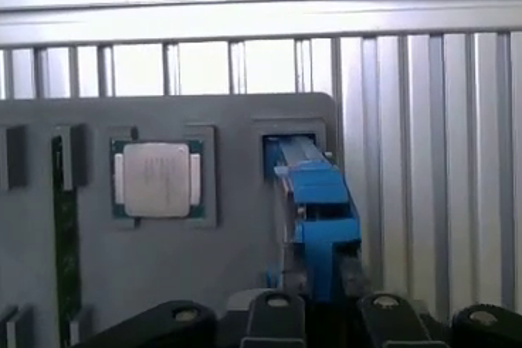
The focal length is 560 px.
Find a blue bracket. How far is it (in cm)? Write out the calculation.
Location: (314, 183)
Edge pixels: (295, 221), (351, 200)
Span in pixels = sqrt((351 - 295)**2 + (221 - 200)**2) = 60 px
Actual span ~ 1.9 cm
Depth = focal length * actual span / span in pixels = 560 * 1.9 / 60 = 17.7 cm
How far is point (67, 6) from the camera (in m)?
0.340
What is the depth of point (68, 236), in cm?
32.2
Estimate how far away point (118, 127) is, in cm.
32.8
